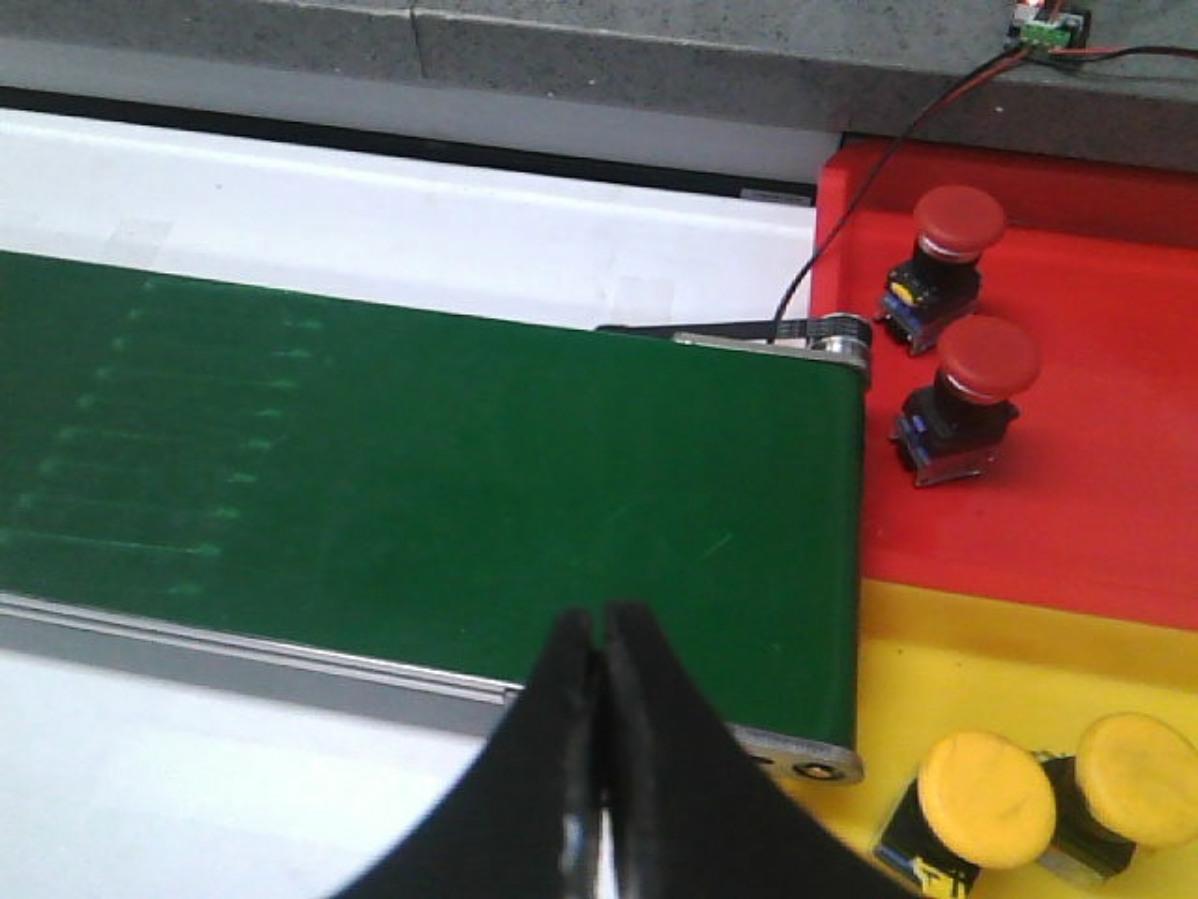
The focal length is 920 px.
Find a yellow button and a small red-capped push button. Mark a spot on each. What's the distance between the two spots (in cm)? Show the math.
Yellow button: pixel (1137, 766), depth: about 27.3 cm
Small red-capped push button: pixel (987, 354), depth: about 35.7 cm
Offset in the image plane: about 12.8 cm
Depth offset = 35.7 - 27.3 = 8.4 cm
Total distance = sqrt(offset in the image plane^2 + depth offset^2) = sqrt(12.8^2 + 8.4^2) = 15.3 cm
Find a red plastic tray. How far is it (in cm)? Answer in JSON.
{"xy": [1079, 523], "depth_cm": 39.9}
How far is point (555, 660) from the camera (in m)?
0.10
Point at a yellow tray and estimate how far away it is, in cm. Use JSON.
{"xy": [949, 663], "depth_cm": 36.6}
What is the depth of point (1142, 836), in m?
0.26
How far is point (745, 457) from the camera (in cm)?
34.3
